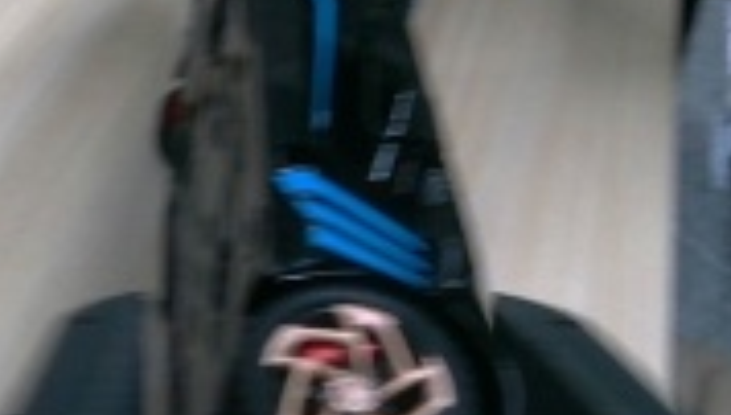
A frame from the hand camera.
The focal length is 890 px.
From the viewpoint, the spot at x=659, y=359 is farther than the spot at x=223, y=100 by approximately 3.4 inches.
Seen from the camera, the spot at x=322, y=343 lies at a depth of 3.0 inches.
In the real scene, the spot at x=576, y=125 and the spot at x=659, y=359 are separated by 2.6 inches, point to point.
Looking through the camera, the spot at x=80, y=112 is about 6.8 inches away.
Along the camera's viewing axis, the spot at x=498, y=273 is 7.4 inches out.
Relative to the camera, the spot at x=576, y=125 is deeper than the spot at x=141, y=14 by 1.3 inches.
